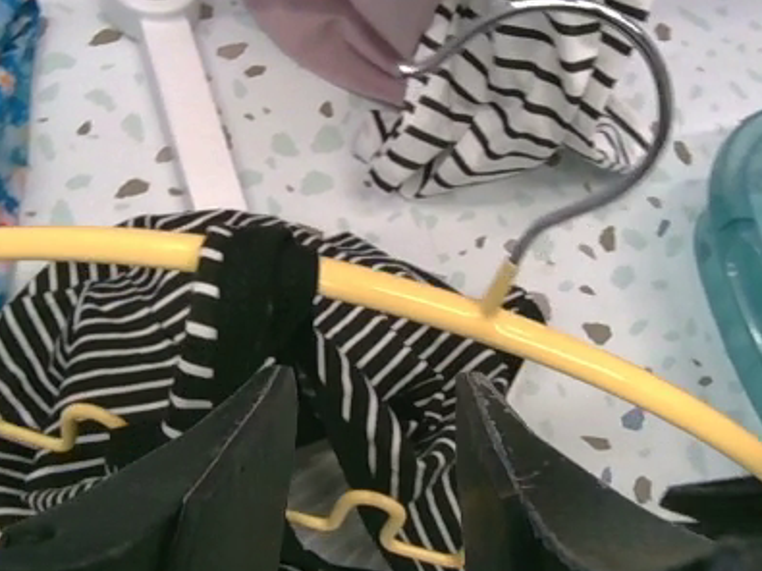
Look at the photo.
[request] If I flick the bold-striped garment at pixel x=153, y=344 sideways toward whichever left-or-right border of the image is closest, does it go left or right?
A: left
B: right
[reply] A
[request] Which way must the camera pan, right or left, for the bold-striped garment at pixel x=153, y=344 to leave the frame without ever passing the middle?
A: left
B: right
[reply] B
